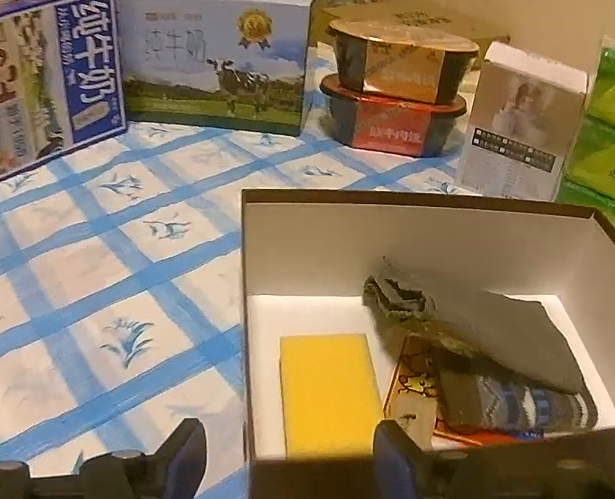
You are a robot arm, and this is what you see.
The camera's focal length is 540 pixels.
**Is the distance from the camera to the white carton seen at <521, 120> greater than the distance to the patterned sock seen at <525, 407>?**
Yes.

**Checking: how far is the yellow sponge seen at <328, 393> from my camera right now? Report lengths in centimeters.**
38.3

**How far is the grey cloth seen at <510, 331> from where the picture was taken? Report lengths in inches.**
17.3

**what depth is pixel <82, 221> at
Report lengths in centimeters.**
58.2

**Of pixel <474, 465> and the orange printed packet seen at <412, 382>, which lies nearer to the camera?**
pixel <474, 465>

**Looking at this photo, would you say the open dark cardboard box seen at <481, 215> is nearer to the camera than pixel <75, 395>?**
No.

